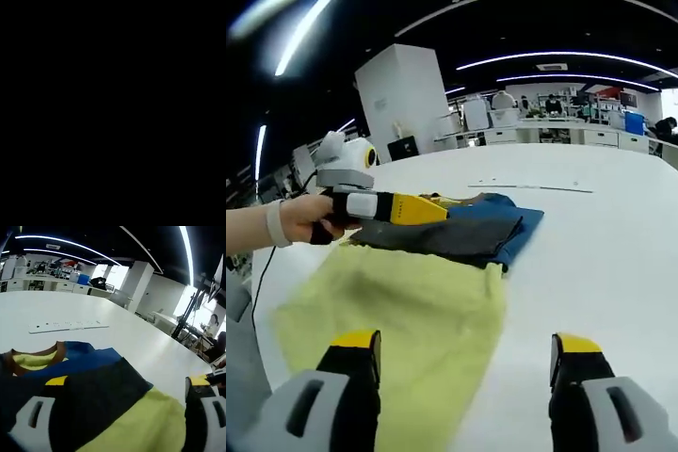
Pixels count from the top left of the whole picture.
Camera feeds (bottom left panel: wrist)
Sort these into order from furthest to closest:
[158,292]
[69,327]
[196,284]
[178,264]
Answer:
[158,292] > [196,284] > [178,264] > [69,327]

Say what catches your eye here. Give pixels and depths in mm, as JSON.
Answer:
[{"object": "white power strip", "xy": [68, 325], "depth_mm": 291}, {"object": "dark fabric", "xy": [98, 388], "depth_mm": 139}]

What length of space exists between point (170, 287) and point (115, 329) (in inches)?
193.91

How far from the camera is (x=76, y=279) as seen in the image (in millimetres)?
2013

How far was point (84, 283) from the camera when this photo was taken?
200.1cm

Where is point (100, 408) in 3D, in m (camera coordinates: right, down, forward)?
(-0.021, 0.096, 0.111)

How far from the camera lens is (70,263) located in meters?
4.180

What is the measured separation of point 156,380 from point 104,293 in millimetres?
2751

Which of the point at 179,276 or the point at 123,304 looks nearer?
the point at 123,304

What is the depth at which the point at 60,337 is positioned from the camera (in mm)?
231

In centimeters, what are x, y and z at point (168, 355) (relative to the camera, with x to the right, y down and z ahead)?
(22.3, 6.8, 35.2)

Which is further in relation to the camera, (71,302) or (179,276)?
(179,276)

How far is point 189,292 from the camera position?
10.373 feet

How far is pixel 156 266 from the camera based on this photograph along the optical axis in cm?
326.6

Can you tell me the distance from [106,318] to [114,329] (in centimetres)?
11.4

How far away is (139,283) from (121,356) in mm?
4144

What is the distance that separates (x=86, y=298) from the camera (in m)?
0.718

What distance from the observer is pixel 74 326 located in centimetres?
30.0
